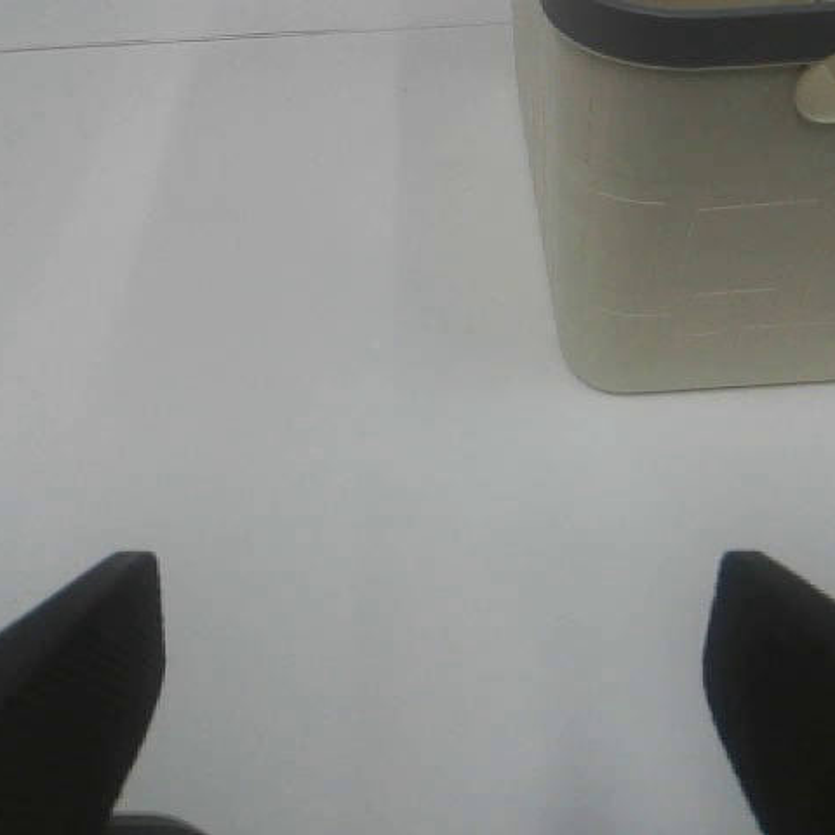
Along the gripper's pointing direction, the beige bin at (x=748, y=209) lies ahead of the fingertips by 8.9 inches.
To line up with the beige bin at (x=748, y=209), the gripper must shift right.
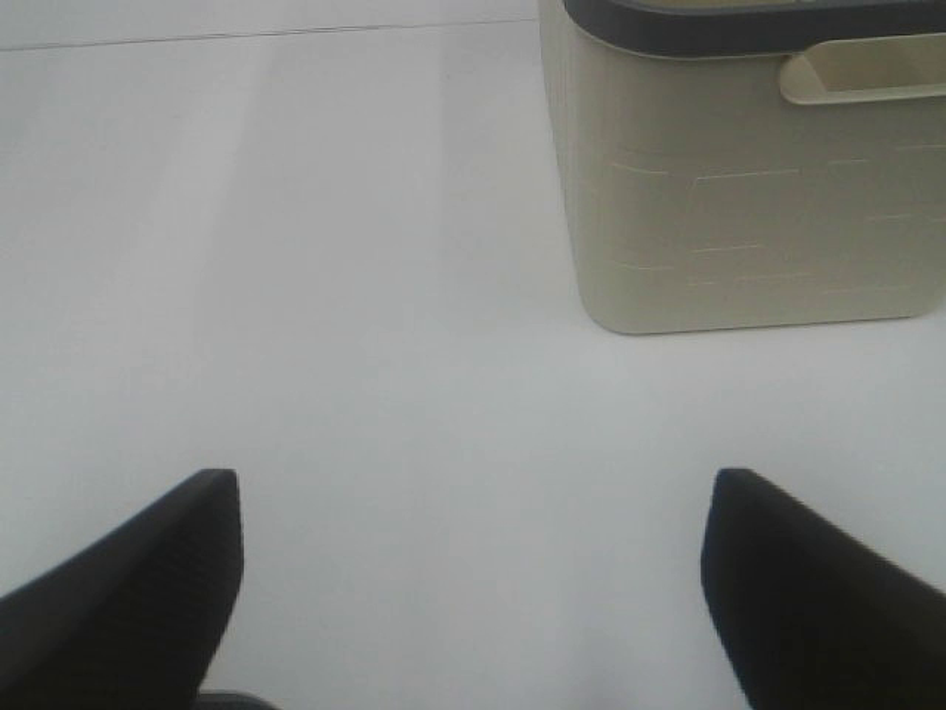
Along the gripper's pointing direction, the beige bin at (x=739, y=194) lies ahead of the fingertips by 9.1 inches.
To line up with the beige bin at (x=739, y=194), the gripper must shift right.
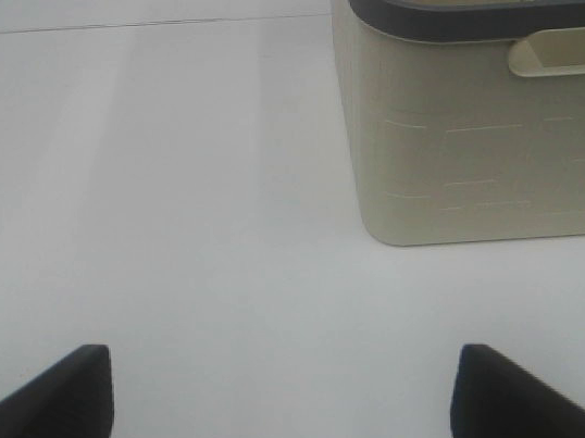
Along the gripper's pointing direction, the beige bin at (x=484, y=130) lies ahead of the fingertips by 8.9 inches.
To line up with the beige bin at (x=484, y=130), the gripper must shift right.
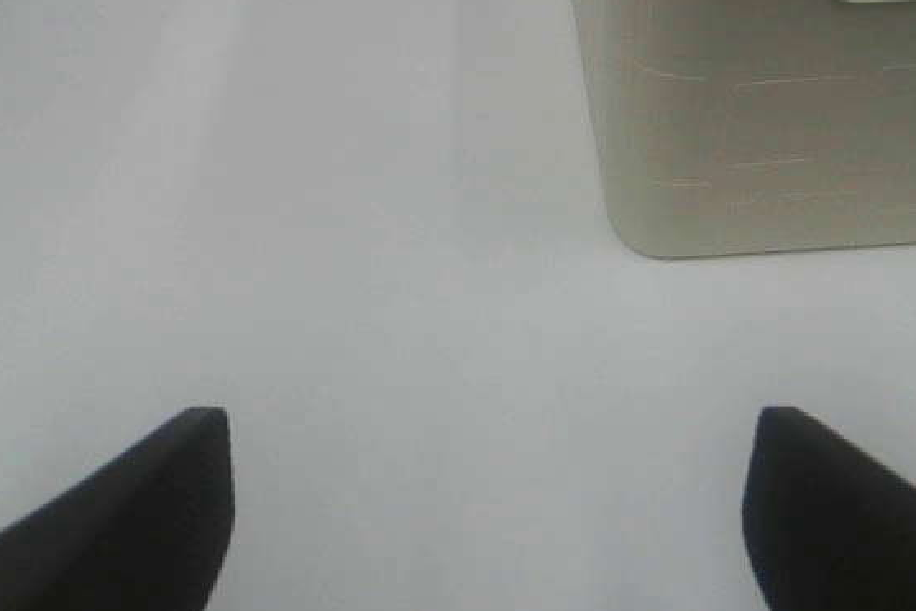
Along the gripper's pointing direction, the cream bin at (x=783, y=82) lies ahead of the fingertips by 8.9 inches.
To line up with the cream bin at (x=783, y=82), the gripper must shift right.
